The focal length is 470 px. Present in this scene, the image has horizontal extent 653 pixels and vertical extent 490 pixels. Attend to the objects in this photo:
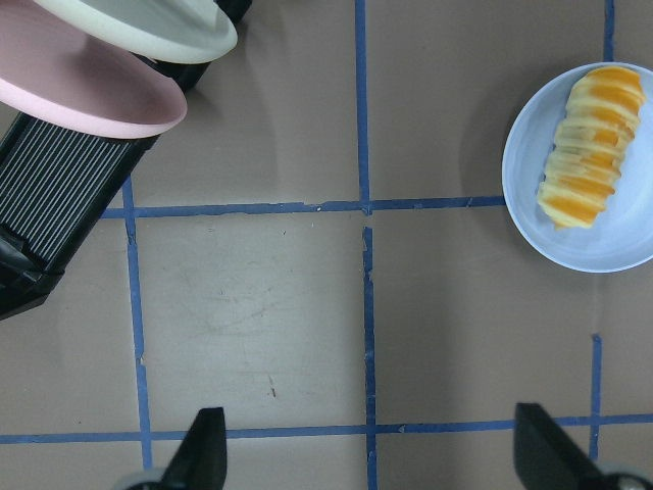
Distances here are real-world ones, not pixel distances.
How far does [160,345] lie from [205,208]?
15.2cm

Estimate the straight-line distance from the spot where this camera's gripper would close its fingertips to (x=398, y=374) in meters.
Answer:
0.356

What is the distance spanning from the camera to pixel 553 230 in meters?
0.479

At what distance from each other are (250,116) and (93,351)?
0.294 m

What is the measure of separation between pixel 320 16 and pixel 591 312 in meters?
0.409

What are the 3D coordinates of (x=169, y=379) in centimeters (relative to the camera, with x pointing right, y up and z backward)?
(-16.9, -14.0, -50.1)

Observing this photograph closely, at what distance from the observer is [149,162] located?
474mm

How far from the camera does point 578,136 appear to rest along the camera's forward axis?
43.6 centimetres

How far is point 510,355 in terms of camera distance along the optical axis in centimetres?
50.1

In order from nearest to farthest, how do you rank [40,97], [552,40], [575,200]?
[40,97], [575,200], [552,40]

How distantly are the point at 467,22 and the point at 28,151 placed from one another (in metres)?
0.443

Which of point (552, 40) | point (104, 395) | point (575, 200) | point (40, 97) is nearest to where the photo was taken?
point (40, 97)

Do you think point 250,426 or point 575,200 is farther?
point 250,426

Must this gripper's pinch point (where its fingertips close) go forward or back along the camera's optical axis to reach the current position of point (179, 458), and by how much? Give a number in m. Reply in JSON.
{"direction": "back", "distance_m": 0.045}

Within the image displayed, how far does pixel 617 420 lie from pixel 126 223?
561mm

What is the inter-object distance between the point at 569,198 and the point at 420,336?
7.75 inches

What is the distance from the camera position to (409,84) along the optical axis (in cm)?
46.8

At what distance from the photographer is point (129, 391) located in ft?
1.646

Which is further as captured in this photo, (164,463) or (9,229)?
(164,463)

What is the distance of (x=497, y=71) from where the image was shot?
1.533 ft

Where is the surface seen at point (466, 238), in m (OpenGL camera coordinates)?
(0.141, 0.009, -0.486)

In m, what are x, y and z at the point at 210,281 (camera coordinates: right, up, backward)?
(-0.123, -0.035, -0.489)

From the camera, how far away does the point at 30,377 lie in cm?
49.9

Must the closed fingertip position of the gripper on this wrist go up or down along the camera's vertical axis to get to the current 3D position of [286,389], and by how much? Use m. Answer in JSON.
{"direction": "down", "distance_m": 0.094}

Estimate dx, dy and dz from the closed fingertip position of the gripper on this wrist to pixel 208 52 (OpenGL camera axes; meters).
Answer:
(-0.104, 0.205, -0.199)

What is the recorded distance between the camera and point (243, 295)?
491 mm

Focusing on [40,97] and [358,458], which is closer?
[40,97]
